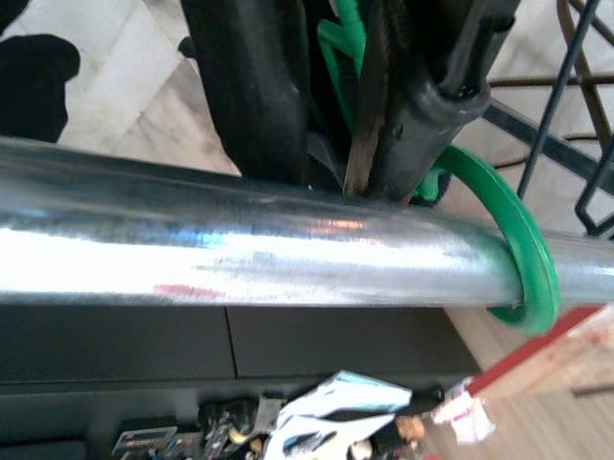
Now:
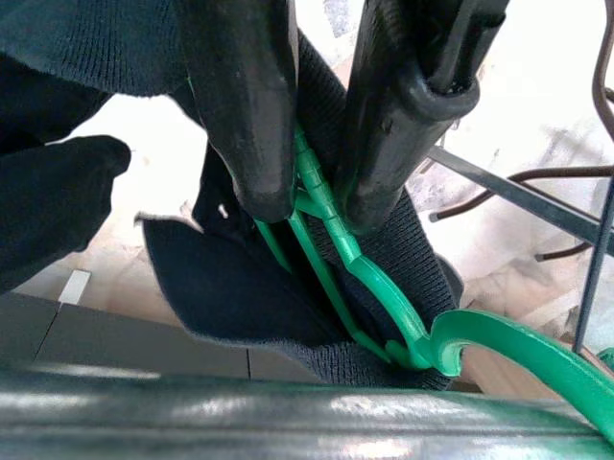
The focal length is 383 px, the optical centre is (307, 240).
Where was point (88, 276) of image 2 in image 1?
hidden
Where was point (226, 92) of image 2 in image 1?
on the gripper
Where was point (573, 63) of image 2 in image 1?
out of view
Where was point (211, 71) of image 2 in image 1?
on the gripper
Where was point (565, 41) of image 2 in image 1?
out of view
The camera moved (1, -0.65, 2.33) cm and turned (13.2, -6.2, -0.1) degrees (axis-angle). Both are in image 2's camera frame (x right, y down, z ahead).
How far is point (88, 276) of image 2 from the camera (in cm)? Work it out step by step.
In image 1: hidden, so can't triangulate
Depth ≈ 86.9 cm
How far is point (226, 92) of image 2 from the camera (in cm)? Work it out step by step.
In image 1: it moves with the camera, so can't triangulate
Depth ≈ 5.8 cm
